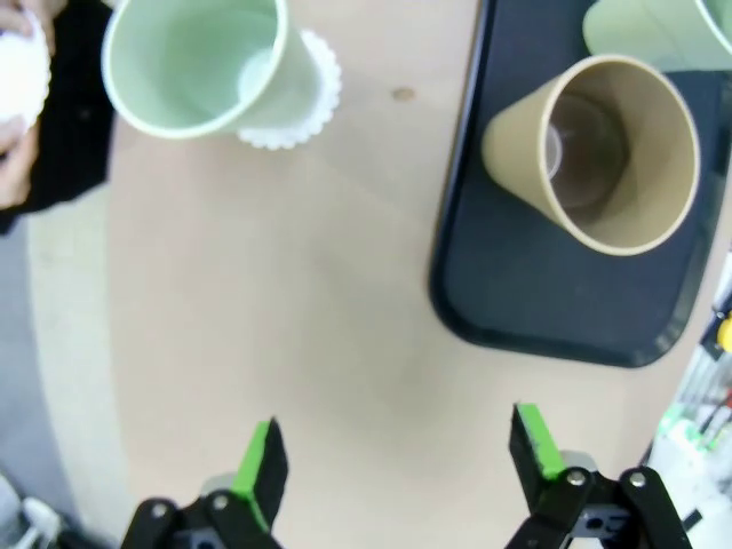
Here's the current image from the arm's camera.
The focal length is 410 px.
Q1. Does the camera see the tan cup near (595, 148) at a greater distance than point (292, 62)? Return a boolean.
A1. true

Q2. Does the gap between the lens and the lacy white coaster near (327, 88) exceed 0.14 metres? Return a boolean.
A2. true

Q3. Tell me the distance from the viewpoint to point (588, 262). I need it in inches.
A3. The depth is 12.4 inches.

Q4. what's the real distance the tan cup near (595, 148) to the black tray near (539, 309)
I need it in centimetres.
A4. About 14.7 centimetres apart.

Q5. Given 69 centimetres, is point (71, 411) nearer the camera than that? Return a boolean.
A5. false

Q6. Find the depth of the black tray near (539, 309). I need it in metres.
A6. About 0.330 metres from the camera.

